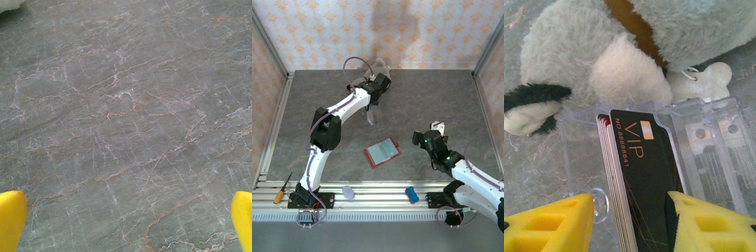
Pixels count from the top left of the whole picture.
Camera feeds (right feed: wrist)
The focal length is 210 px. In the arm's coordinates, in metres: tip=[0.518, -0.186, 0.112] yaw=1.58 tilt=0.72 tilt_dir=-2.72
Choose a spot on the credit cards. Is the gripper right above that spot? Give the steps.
Credit cards: pixel (643, 178)
Where the gripper would land: (627, 203)
Gap right in the picture ≈ 0.006 m
Gap up in the picture ≈ 0.011 m
Picture right, in the arm's axes = (cos(yaw), sin(yaw)) = (cos(1.58), sin(1.58)) = (-0.009, 1.000)
Picture up, in the arm's axes = (-sin(yaw), cos(yaw)) = (-1.000, -0.009)
Move = gap right * picture right + gap up * picture up = 0.006 * (-0.009, 1.000) + 0.011 * (-1.000, -0.009) = (-0.011, 0.006) m
Target = tip + move = (0.518, -0.186) + (-0.011, 0.006) = (0.507, -0.180) m
Distance to move = sqrt((-0.011)^2 + 0.006^2) = 0.013 m
Lined up (within 0.02 m)? 0.013 < 0.02, so yes
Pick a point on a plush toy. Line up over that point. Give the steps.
Plush toy: pixel (617, 58)
Where the gripper would land: (627, 203)
Gap right in the picture ≈ -0.007 m
Gap up in the picture ≈ 0.077 m
Picture right, in the arm's axes = (cos(yaw), sin(yaw)) = (cos(1.58), sin(1.58)) = (-0.009, 1.000)
Picture up, in the arm's axes = (-sin(yaw), cos(yaw)) = (-1.000, -0.009)
Move = gap right * picture right + gap up * picture up = -0.007 * (-0.009, 1.000) + 0.077 * (-1.000, -0.009) = (-0.077, -0.008) m
Target = tip + move = (0.518, -0.186) + (-0.077, -0.008) = (0.441, -0.194) m
Distance to move = sqrt((-0.077)^2 + (-0.008)^2) = 0.077 m
Lined up before moving (within 0.02 m)? 0.077 >= 0.02, so no
